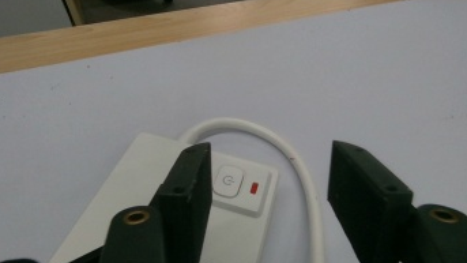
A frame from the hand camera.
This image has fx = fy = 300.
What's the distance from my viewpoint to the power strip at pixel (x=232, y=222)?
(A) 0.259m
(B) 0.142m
(B)

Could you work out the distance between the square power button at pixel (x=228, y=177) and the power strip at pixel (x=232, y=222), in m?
0.024m

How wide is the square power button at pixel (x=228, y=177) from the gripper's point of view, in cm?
1.3cm

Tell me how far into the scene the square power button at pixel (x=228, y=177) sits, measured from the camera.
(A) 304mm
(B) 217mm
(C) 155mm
(C)

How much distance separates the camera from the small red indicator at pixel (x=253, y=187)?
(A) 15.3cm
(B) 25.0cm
(A)

